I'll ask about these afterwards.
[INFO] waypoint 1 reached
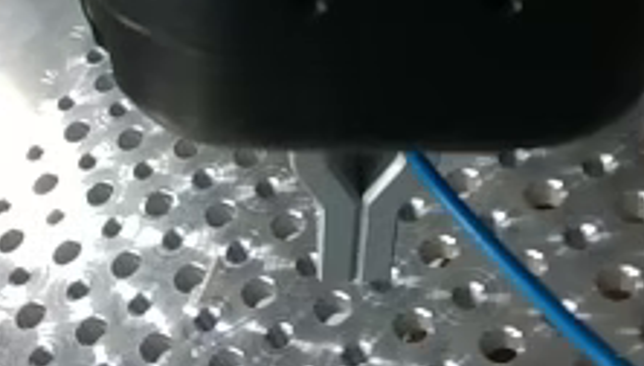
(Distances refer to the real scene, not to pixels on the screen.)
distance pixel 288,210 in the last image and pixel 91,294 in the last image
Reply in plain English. Looks like 5.7 cm.
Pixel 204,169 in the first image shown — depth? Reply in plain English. Approximately 24.5 cm.
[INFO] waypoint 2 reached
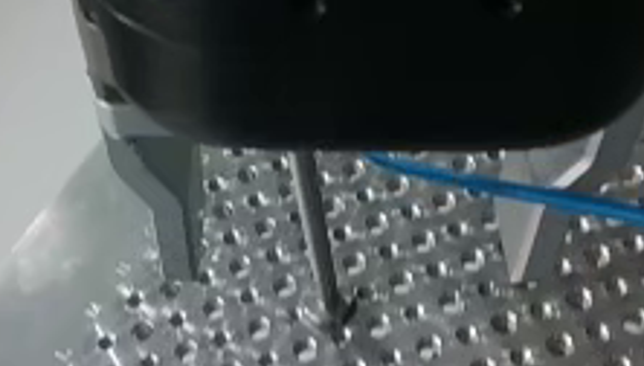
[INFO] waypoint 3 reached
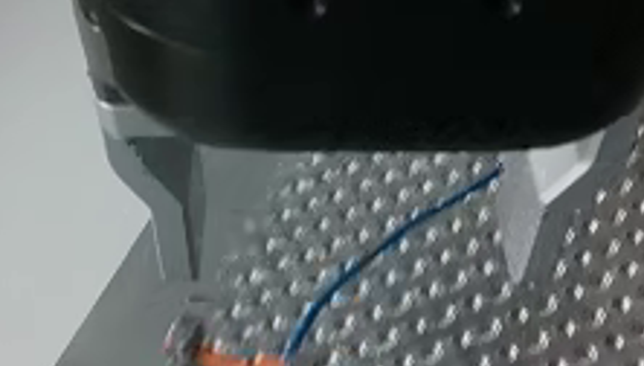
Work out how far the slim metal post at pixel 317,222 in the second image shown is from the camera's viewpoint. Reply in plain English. I'd estimate 28.2 cm.
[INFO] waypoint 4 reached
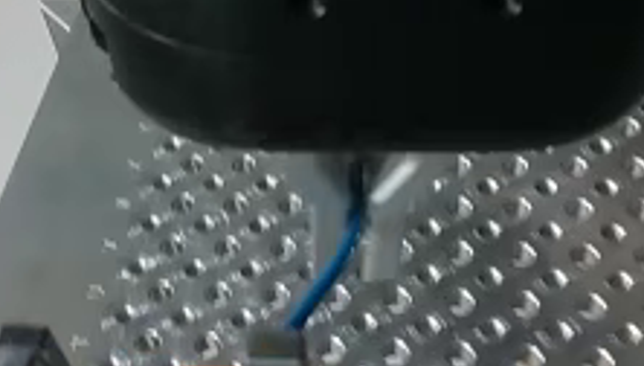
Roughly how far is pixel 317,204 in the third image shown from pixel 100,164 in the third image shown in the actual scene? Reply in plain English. Straight line: 12.1 cm.
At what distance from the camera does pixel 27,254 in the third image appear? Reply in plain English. I'd estimate 42.5 cm.
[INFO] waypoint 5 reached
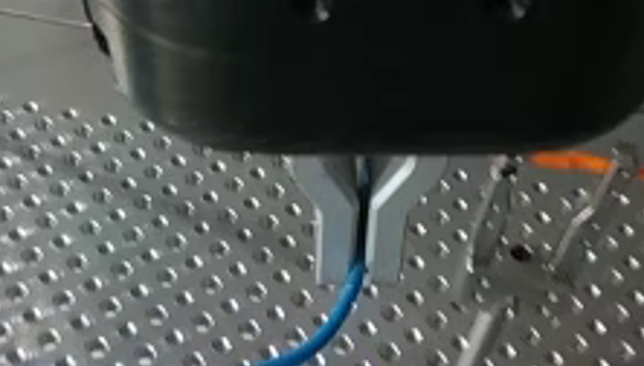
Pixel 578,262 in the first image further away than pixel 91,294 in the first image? no
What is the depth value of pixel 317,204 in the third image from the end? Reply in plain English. The camera is 43.8 cm from pixel 317,204 in the third image from the end.
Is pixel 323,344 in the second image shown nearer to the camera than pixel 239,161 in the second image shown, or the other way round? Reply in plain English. Pixel 323,344 in the second image shown, it seems.
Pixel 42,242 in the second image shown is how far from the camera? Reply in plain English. That's 35.9 cm.
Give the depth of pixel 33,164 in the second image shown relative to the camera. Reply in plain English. 131.9 cm.
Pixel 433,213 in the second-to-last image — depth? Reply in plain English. About 31.1 cm.
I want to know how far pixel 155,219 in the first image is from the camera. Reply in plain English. It's about 23.9 cm away.
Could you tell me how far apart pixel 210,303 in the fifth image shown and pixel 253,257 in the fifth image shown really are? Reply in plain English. Straight line: 3.4 cm.
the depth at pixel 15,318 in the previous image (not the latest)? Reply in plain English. The depth is 29.6 cm.
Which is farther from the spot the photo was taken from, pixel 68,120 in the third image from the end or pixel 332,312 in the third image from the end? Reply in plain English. Pixel 68,120 in the third image from the end.
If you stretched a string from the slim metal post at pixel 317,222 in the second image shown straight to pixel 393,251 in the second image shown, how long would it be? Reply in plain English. 6.8 cm or so.
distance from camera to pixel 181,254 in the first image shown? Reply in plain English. Estimated at 23.0 cm.
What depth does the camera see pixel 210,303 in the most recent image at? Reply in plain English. That's 37.8 cm.
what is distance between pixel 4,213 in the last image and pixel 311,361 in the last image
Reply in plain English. approx 15.8 cm
